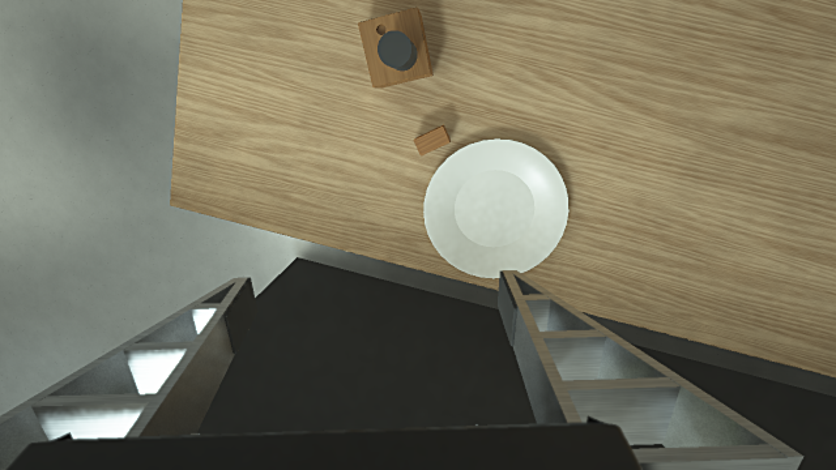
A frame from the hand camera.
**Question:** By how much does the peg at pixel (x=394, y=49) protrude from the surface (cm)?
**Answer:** Around 5.9 cm

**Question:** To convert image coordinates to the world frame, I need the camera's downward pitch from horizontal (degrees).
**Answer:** Around 72 degrees

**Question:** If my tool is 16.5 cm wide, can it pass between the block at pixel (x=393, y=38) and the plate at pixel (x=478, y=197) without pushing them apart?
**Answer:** Nope

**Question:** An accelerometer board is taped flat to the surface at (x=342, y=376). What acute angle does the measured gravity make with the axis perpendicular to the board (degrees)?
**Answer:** Around 90 degrees

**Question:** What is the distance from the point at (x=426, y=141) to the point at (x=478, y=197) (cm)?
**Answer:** Around 10.2 cm

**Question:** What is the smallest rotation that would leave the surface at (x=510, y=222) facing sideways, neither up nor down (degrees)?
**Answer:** Around 90 degrees

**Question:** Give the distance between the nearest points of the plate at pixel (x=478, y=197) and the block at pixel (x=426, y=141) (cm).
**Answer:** Around 1.4 cm

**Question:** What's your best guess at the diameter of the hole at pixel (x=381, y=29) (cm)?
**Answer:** Around 1.1 cm

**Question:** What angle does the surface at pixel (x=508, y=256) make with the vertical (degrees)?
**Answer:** Around 70 degrees

